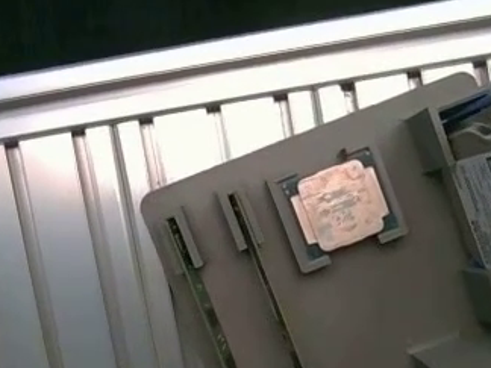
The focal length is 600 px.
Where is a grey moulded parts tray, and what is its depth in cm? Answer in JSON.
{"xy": [308, 318], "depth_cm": 34.9}
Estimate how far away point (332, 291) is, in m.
0.348
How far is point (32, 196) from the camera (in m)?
0.351
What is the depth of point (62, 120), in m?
0.348
